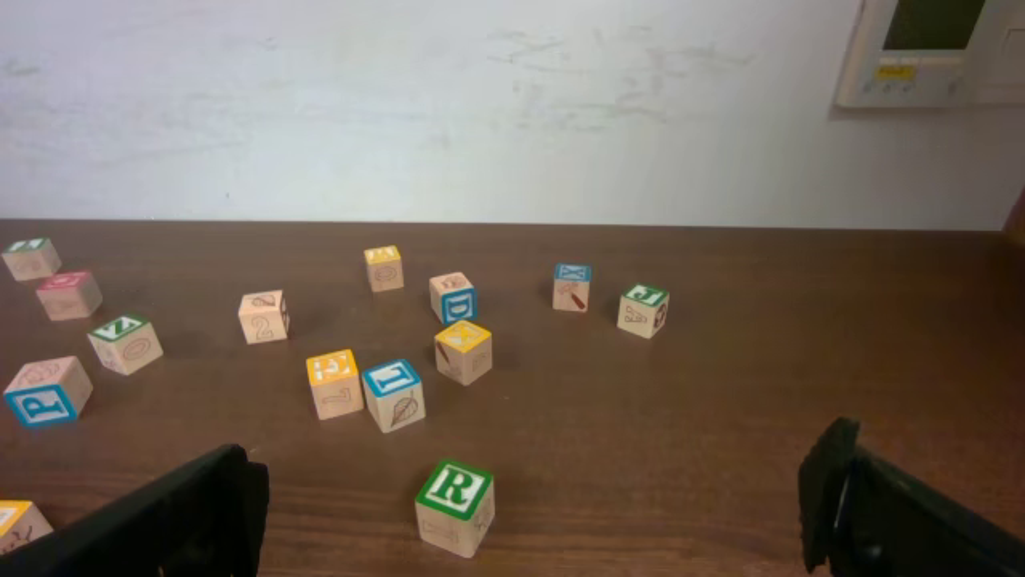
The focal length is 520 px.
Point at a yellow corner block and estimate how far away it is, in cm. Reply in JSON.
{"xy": [329, 367], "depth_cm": 34.2}
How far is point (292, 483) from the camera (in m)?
0.299
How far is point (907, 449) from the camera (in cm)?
32.1
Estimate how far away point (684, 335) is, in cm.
42.6
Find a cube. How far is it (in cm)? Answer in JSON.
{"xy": [393, 385], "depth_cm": 32.8}
